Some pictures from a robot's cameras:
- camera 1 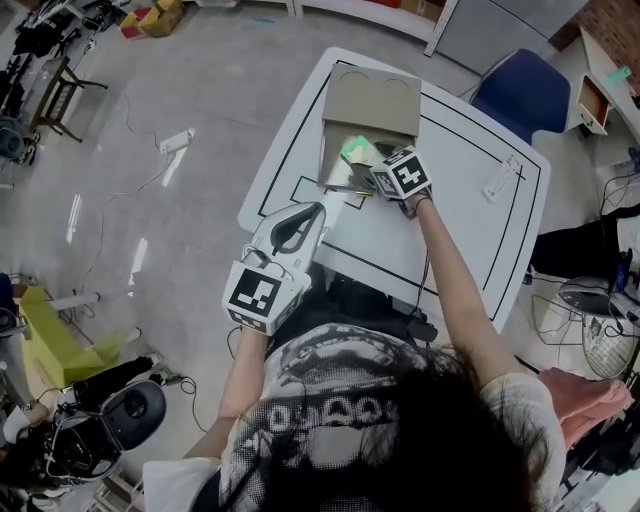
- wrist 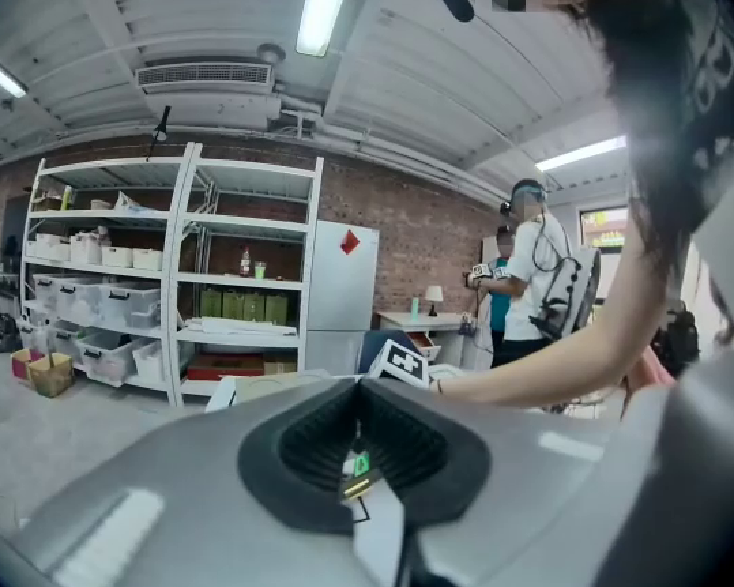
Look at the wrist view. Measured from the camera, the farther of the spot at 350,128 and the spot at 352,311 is the spot at 350,128.
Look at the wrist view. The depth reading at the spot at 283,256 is 6 ft.
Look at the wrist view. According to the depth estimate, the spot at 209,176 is 4 ft from the camera.
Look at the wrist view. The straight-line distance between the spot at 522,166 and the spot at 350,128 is 8 ft.
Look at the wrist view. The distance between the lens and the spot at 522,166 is 7 ft.
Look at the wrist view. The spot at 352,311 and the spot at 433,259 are 5 ft apart.
